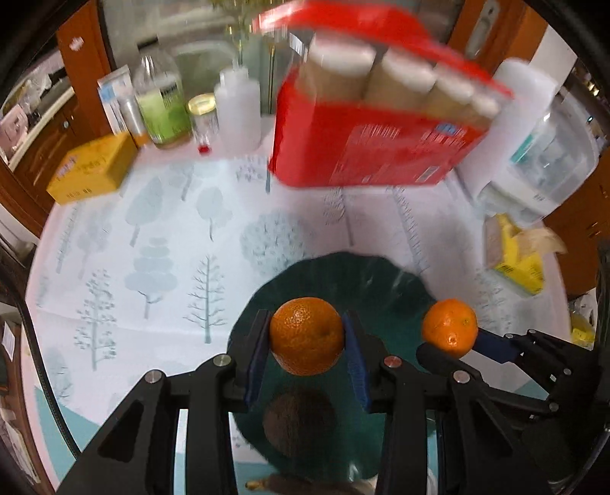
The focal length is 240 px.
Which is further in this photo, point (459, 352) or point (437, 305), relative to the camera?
point (437, 305)

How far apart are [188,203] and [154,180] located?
8.5 cm

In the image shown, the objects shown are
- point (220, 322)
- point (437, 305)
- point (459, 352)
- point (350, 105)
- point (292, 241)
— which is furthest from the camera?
point (292, 241)

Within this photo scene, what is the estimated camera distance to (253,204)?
284mm

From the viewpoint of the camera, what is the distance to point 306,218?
0.284m

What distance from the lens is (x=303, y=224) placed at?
280mm

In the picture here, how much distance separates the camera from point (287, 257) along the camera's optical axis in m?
0.260

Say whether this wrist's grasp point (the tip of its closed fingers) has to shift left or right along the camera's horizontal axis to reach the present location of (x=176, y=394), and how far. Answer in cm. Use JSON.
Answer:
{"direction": "left", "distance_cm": 4.2}

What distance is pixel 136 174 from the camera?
0.946ft

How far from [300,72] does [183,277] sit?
23.4 cm

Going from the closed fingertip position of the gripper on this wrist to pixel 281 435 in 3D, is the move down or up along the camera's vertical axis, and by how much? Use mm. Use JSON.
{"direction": "down", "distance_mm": 100}

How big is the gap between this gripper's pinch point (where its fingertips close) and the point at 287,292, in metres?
0.095

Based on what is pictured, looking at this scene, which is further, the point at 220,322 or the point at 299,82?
the point at 220,322

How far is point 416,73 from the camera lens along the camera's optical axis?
0.474 feet

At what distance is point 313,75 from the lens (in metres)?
0.143

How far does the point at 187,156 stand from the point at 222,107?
105mm

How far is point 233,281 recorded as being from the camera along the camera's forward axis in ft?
0.795

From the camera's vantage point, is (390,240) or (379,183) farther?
(379,183)

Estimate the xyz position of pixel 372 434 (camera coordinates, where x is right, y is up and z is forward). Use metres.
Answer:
(0.071, -0.183, 0.185)

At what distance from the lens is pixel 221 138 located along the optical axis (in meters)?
0.309

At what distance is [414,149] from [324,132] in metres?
0.119

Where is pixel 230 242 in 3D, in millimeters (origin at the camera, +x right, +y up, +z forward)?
(-83, 18, 260)

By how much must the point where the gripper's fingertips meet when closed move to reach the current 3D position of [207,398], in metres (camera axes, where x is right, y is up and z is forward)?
(-0.027, -0.005, -0.076)

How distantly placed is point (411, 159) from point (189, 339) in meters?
0.331

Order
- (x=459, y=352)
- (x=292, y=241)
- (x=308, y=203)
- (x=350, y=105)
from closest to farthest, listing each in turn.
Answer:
(x=459, y=352) < (x=350, y=105) < (x=292, y=241) < (x=308, y=203)

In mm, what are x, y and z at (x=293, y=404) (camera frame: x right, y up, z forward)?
(-7, -110, 152)

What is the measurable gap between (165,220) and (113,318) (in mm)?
142
